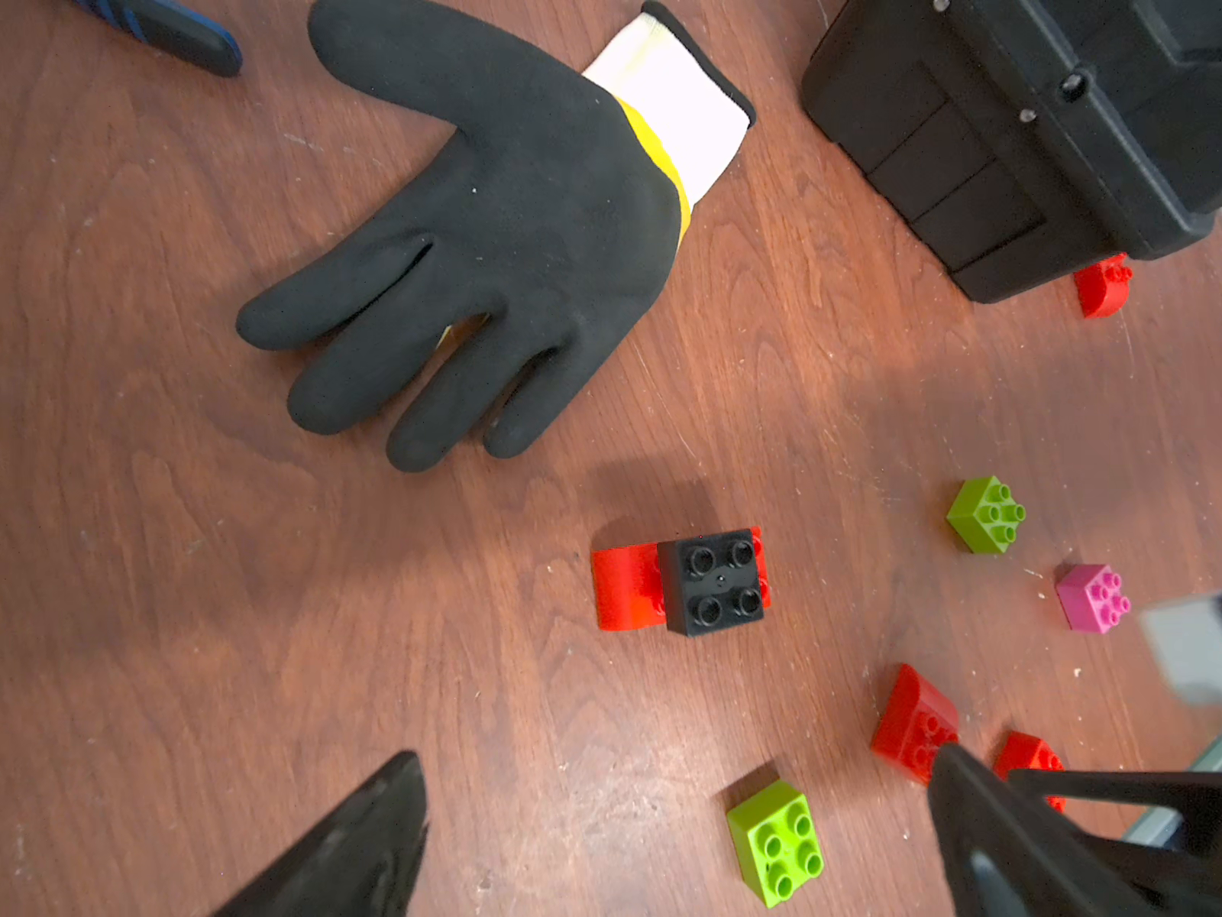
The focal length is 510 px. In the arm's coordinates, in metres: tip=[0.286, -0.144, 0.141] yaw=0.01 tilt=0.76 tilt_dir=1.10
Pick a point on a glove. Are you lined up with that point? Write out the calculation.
Glove: at (533, 234)
Spot straight below the gripper: (557, 660)
Gap right in the image ≈ -0.019 m
Gap up in the image ≈ 0.166 m
Image right, in the arm's axes = (cos(yaw), sin(yaw)) = (cos(0.01), sin(0.01)) = (1.000, 0.010)
Image up, in the arm's axes = (-sin(yaw), cos(yaw)) = (-0.010, 1.000)
Move = gap right × image right + gap up × image up = -0.019 × (1.000, 0.010) + 0.166 × (-0.010, 1.000) = (-0.021, 0.166) m
Target = tip + move = (0.286, -0.144) + (-0.021, 0.166) = (0.265, 0.022) m
Distance to move = √((-0.021)² + 0.166²) = 0.167 m
Lined up (within 0.02 m)? 0.167 ≥ 0.02, so no
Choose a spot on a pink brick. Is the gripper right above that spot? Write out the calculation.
Pink brick: at (1093, 600)
Spot straight below the gripper: (557, 660)
Gap right in the image ≈ 0.343 m
Gap up in the image ≈ 0.016 m
Image right, in the arm's axes = (cos(yaw), sin(yaw)) = (cos(0.01), sin(0.01)) = (1.000, 0.010)
Image up, in the arm's axes = (-sin(yaw), cos(yaw)) = (-0.010, 1.000)
Move = gap right × image right + gap up × image up = 0.343 × (1.000, 0.010) + 0.016 × (-0.010, 1.000) = (0.343, 0.019) m
Target = tip + move = (0.286, -0.144) + (0.343, 0.019) = (0.629, -0.125) m
Distance to move = √(0.343² + 0.019²) = 0.344 m
Lined up (within 0.02 m)? 0.344 ≥ 0.02, so no
